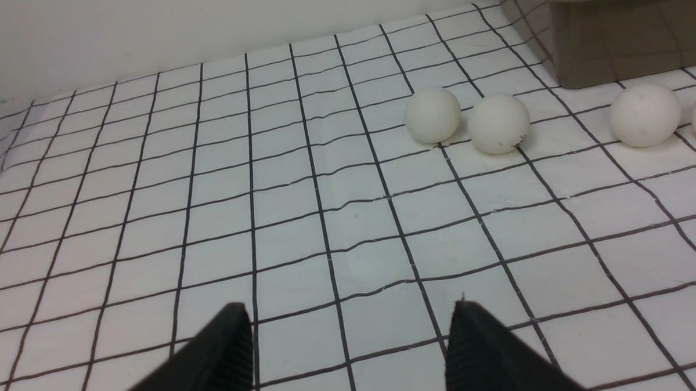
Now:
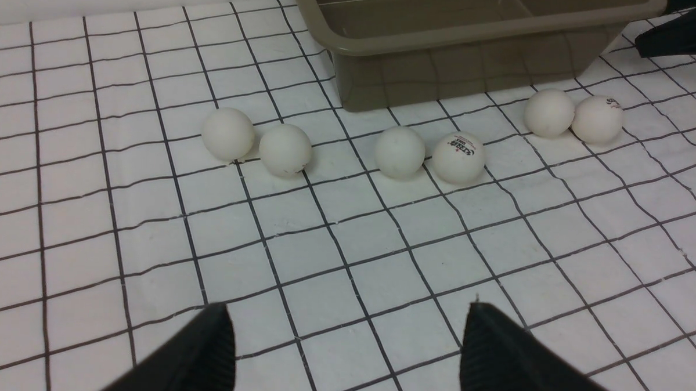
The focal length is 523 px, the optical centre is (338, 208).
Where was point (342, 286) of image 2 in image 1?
[586, 264]
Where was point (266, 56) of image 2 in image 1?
[465, 52]
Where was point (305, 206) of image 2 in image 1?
[525, 182]
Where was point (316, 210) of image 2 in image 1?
[540, 186]
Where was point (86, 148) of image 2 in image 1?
[293, 144]
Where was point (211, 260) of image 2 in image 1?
[419, 237]
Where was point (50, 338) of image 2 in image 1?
[259, 308]
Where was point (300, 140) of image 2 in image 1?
[517, 108]
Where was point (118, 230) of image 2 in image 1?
[323, 211]
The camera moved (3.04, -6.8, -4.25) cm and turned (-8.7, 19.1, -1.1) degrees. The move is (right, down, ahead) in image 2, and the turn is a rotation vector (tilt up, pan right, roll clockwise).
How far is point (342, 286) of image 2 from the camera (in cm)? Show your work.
Same point in image 1: (586, 264)
Lens distortion: small
Without the rotation = (586, 264) rotated by (8.7, -19.1, 1.1) degrees = (394, 185)
Parallax in y = 185 - 286 = -101 px
Pixels from centre = 185 - 208 = -23 px
Depth = (focal length · move down - pixels from centre · move ahead) / parallax = (523 · (-6.8) - (-23) · (-4.25)) / (-101) = (-3556.4 - 97.75) / (-101) = -3654.15 / (-101) = 36.2 cm
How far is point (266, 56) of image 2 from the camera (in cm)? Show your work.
Same point in image 1: (465, 52)
Lens distortion: small
Without the rotation = (465, 52) rotated by (8.7, -19.1, 1.1) degrees = (294, -34)
Parallax in y = -34 - 56 = -90 px
Pixels from centre = -34 - 208 = -242 px
Depth = (focal length · move down - pixels from centre · move ahead) / parallax = (523 · (-6.8) - (-242) · (-4.25)) / (-90) = (-3556.4 - 1028.5) / (-90) = -4584.9 / (-90) = 50.9 cm
